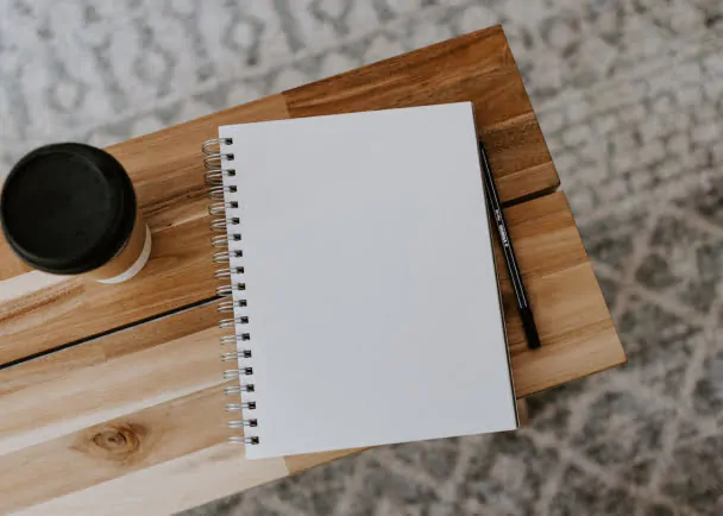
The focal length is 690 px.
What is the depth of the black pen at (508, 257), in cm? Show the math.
Edges: (479, 146), (535, 349)
True span across the view ≈ 20.0 cm
Span in the image = √((535 - 479)² + (349 - 146)²) = 211 px
Depth = focal length × true span / span in the image = 690 × 20.0 / 211 = 65.4 cm
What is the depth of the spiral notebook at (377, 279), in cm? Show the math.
Edges: (344, 112), (380, 445)
True span across the view ≈ 30.3 cm
Span in the image = √((380 - 344)² + (445 - 112)²) = 335 px
Depth = focal length × true span / span in the image = 690 × 30.3 / 335 = 62.4 cm
